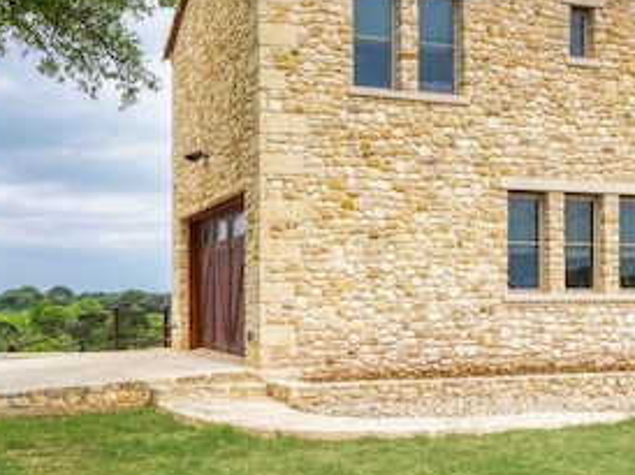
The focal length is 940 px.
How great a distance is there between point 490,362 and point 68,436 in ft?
21.6

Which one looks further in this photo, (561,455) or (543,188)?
(543,188)

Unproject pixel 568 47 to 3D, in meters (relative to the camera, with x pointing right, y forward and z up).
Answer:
(4.02, 14.82, 3.04)

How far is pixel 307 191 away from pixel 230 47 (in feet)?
9.76

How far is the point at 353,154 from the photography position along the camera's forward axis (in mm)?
13487

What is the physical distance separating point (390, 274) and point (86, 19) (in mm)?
5561

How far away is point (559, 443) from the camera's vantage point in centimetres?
956

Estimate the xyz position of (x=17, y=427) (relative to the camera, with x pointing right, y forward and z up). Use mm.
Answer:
(-3291, 10635, -2070)

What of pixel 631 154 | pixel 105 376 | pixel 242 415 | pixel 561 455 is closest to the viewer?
pixel 561 455

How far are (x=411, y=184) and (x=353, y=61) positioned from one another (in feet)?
6.52

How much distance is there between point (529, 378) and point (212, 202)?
592 centimetres

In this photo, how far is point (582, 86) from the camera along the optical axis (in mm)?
14793

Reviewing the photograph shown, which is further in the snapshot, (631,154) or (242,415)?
(631,154)

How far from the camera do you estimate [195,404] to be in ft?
38.7

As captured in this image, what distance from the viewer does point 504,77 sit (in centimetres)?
1434

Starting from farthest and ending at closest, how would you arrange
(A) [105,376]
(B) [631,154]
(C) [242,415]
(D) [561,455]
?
(B) [631,154], (A) [105,376], (C) [242,415], (D) [561,455]

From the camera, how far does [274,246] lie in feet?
42.7

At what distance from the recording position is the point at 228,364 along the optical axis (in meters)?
14.2

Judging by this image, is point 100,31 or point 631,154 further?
point 631,154

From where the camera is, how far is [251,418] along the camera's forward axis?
35.0 ft

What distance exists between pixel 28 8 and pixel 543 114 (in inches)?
315

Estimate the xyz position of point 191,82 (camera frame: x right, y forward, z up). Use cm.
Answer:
(-237, 1767, 293)

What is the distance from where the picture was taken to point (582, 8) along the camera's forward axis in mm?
14952
